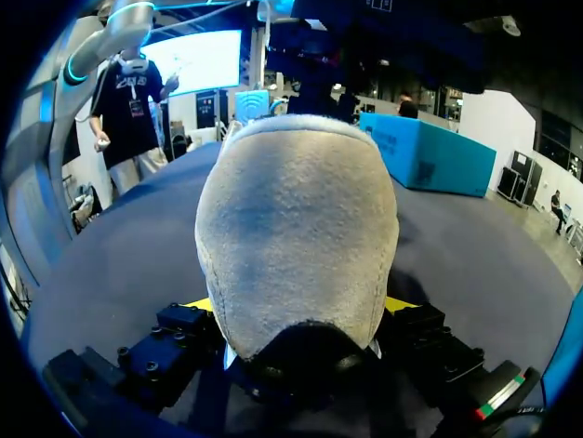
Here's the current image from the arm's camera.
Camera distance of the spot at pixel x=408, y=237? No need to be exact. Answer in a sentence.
Seen from the camera, the spot at pixel x=408, y=237 lies at a depth of 21 cm.
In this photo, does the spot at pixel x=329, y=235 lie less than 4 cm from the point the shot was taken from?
No
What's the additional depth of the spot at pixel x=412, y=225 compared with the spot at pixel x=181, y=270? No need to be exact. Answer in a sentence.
Along the optical axis, the spot at pixel x=412, y=225 is offset behind the spot at pixel x=181, y=270 by 7 cm.
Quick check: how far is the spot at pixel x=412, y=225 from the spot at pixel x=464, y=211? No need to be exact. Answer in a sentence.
The spot at pixel x=412, y=225 and the spot at pixel x=464, y=211 sit about 17 cm from each other.
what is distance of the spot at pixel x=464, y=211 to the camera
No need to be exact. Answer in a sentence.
From the lens, the spot at pixel x=464, y=211 is about 27 cm away.
